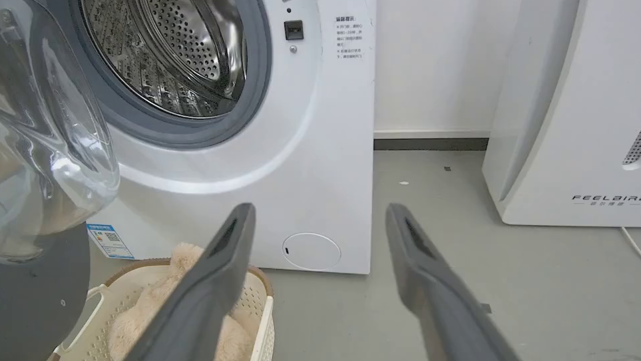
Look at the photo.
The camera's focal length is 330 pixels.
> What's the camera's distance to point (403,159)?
101.4 centimeters
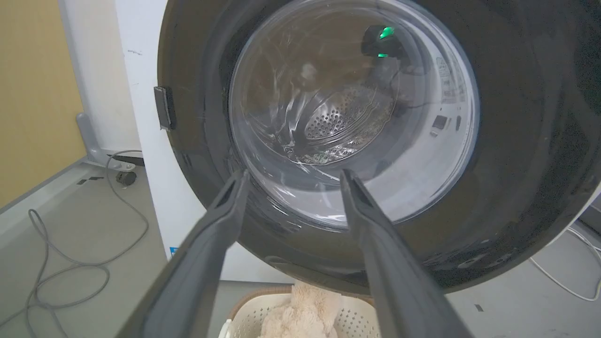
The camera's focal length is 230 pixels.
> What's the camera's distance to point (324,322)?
40.7 centimeters
